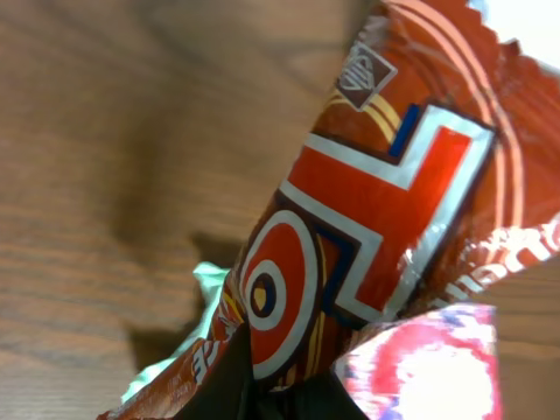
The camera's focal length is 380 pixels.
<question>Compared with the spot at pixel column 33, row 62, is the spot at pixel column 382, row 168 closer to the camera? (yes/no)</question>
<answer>yes</answer>
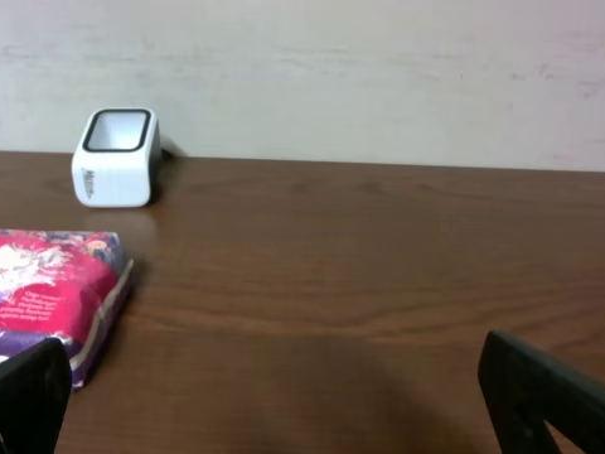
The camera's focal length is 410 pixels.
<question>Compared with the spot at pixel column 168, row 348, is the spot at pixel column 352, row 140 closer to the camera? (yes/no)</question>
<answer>no</answer>
